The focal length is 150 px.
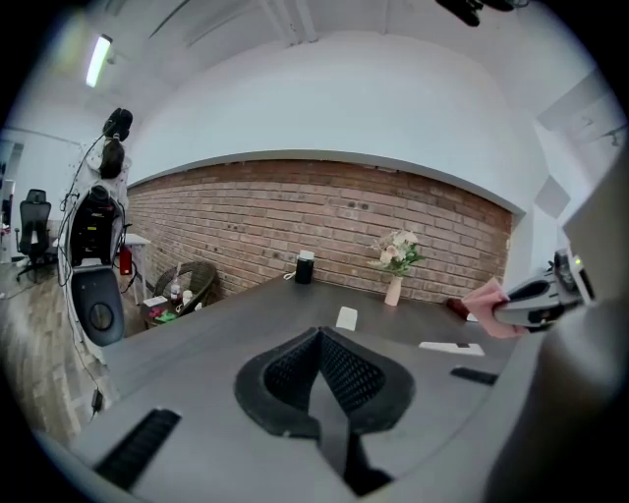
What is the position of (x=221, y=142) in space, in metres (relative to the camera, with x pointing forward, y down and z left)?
(0.770, -0.756, 0.660)

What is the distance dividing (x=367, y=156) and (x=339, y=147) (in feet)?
0.460

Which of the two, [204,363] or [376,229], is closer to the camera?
[204,363]

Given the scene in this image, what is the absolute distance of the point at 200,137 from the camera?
0.821 m

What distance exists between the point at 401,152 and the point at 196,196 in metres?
1.494

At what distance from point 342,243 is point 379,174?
439 millimetres

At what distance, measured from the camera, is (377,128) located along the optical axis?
0.579 m

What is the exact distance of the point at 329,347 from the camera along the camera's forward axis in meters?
0.086

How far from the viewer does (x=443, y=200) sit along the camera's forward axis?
0.656 m

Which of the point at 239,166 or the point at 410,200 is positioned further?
the point at 239,166

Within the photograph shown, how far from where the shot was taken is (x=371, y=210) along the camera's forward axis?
74.5 centimetres

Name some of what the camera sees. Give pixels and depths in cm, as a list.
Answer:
- handset (347, 317): 35.9 cm

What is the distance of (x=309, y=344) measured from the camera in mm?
86

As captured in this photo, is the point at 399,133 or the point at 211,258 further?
the point at 211,258

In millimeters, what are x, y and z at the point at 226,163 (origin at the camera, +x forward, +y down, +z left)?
(926, -685, 699)

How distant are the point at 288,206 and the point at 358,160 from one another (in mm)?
461

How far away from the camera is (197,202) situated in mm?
1002

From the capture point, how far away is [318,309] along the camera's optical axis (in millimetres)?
464
